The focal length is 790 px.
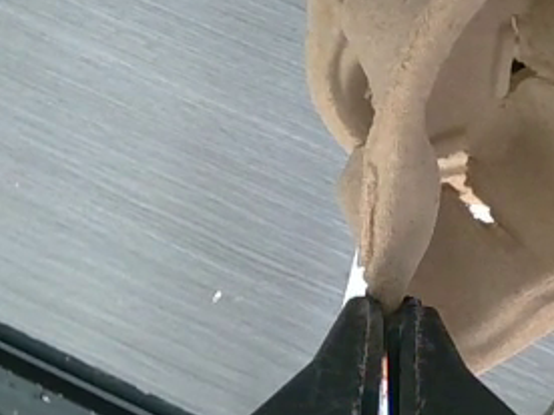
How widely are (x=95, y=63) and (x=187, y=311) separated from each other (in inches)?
5.18

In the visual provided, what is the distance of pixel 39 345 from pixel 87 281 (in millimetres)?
85

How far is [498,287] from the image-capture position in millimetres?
160

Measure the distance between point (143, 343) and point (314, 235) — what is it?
0.452 feet

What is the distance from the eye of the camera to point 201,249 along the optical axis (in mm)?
379

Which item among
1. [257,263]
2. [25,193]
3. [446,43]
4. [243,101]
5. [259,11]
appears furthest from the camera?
[25,193]

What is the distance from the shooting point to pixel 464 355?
0.152 m

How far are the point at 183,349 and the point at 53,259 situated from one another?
8.1 centimetres

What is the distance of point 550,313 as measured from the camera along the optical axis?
6.44 inches

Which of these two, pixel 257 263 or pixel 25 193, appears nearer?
pixel 257 263

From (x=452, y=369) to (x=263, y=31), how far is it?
0.722 ft

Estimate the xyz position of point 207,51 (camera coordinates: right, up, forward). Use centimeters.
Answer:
(-2.6, 6.1, 31.8)

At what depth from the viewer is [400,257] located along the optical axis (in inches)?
5.34

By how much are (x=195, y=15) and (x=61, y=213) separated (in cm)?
14.1

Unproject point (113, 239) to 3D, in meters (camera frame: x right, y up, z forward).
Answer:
(-0.077, -0.016, 0.399)

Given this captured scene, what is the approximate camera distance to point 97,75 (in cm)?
34.8

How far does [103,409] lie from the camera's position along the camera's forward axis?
19.23 inches

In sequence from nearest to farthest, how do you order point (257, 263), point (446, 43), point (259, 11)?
point (446, 43) < point (259, 11) < point (257, 263)

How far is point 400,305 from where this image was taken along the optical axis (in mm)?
135

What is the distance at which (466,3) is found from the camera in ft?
0.407

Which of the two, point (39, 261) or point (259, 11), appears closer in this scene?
point (259, 11)

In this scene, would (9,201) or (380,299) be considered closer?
(380,299)

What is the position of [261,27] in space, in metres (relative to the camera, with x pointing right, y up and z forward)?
(-0.005, 0.068, 0.302)
